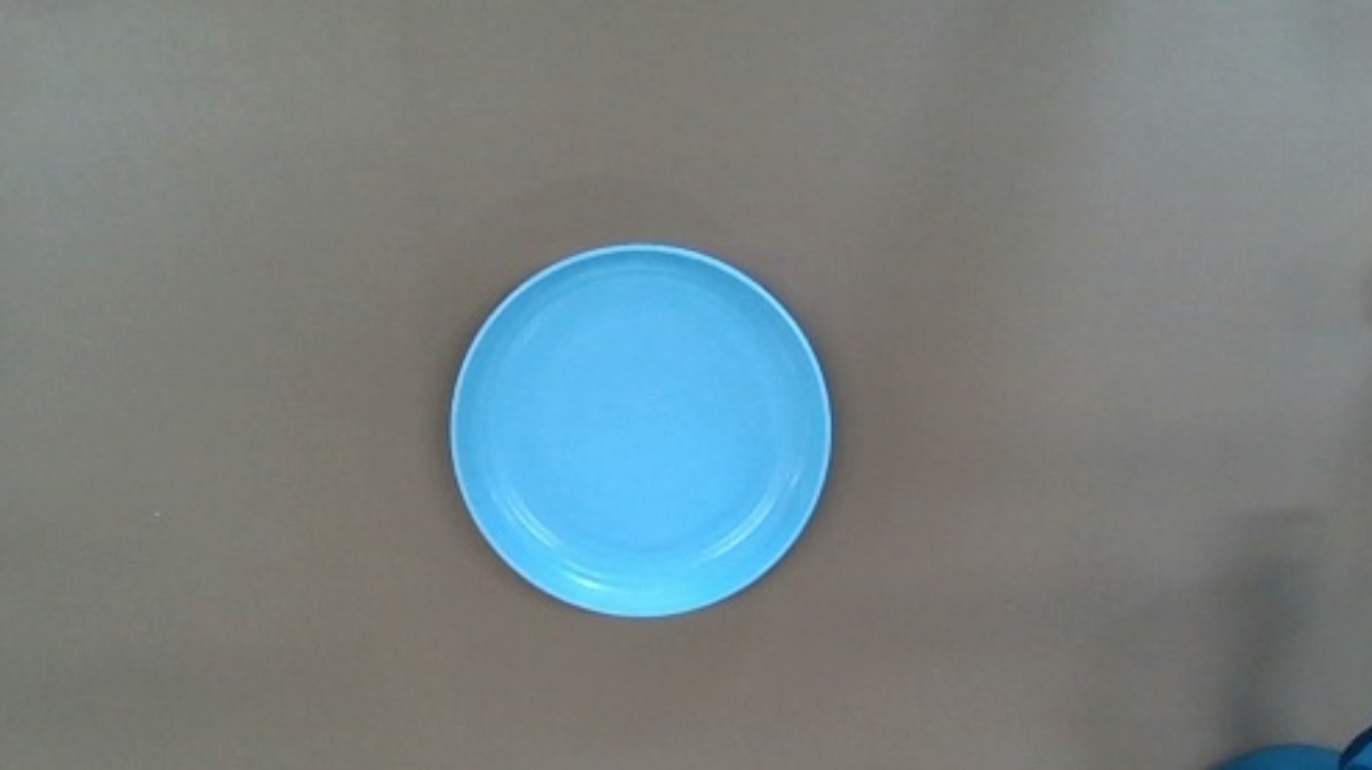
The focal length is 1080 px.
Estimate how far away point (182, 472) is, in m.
0.59
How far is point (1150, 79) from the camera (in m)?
0.55
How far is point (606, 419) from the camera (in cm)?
58.4
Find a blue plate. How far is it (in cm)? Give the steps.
Pixel: (642, 431)
Edge pixels: (450, 432), (832, 432)
Size in the image = 832 - 450 = 382 px
True size: about 20.3 cm
Distance from the camera = focal length * true size / size in the image = 1080 * 20.3 / 382 = 57.4 cm
